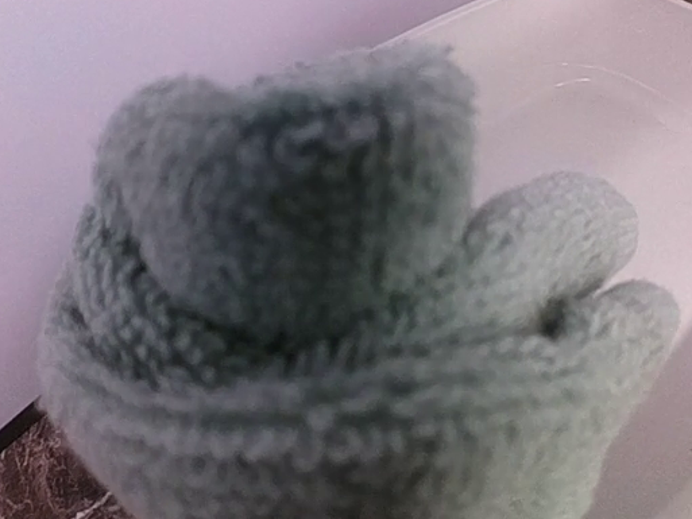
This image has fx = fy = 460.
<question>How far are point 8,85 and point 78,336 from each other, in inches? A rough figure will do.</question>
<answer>8 in</answer>
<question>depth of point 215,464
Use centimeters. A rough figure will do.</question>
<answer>5 cm</answer>
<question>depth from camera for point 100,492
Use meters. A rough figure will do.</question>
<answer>0.23 m</answer>
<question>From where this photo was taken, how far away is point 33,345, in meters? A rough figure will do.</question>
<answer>0.27 m</answer>
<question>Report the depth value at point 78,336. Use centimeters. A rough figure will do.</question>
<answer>6 cm</answer>
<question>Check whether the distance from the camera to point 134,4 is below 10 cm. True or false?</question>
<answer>false</answer>
